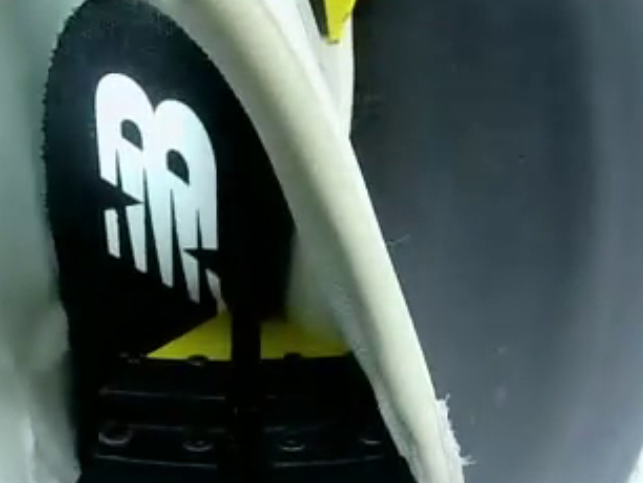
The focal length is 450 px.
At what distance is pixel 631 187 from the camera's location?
0.431 ft

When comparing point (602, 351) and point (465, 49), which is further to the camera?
point (602, 351)

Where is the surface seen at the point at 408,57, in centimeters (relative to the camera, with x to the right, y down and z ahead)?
(2.6, -5.1, 11.9)

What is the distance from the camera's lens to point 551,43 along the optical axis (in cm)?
11.8

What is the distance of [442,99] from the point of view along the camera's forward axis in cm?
12.2

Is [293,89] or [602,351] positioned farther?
[602,351]

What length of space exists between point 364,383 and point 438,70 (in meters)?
0.087

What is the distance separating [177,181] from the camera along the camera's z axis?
9.9 cm

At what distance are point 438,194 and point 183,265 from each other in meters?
0.075

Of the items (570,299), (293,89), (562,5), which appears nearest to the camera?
(293,89)

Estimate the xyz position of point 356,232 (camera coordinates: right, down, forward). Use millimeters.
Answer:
(5, -1, 70)

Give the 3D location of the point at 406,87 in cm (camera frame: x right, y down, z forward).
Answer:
(2.5, -4.3, 12.1)

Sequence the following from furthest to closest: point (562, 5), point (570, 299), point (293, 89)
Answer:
1. point (570, 299)
2. point (562, 5)
3. point (293, 89)

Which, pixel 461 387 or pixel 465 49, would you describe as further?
pixel 461 387

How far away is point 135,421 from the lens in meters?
0.074

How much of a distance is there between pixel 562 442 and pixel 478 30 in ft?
0.555

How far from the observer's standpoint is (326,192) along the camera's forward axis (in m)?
0.066

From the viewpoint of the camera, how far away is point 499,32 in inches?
4.59

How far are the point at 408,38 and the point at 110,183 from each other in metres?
0.091

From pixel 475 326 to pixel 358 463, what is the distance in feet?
0.277

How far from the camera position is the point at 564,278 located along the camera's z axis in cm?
13.9

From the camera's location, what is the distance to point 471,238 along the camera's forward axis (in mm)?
134

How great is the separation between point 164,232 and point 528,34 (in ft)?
0.395
